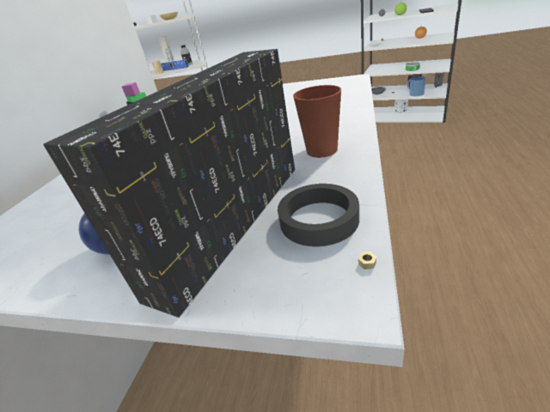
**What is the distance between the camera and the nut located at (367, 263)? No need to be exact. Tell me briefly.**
About 32 centimeters from the camera.

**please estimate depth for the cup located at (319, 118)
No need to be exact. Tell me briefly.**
Close to 50 centimeters.

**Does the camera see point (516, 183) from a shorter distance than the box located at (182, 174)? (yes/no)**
No.

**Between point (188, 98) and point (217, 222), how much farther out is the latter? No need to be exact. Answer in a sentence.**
Point (217, 222) sits 6 centimeters further back.

